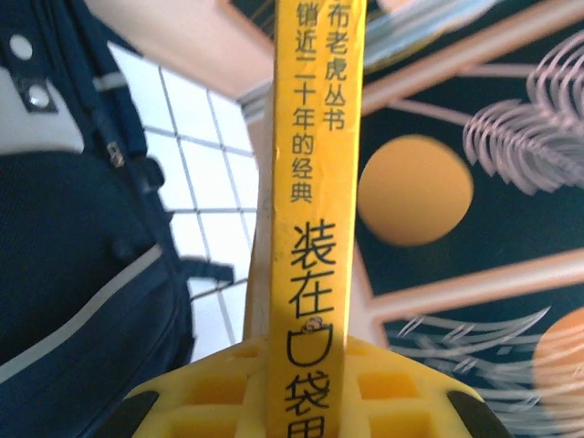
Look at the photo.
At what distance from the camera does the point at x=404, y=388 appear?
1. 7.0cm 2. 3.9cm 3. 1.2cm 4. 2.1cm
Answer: 1.
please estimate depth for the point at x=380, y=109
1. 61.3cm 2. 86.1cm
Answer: 1.
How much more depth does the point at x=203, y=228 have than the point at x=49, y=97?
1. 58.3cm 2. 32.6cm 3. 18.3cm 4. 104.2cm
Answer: 3.
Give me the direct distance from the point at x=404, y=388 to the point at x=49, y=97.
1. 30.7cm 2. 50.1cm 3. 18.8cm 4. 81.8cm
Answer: 1.
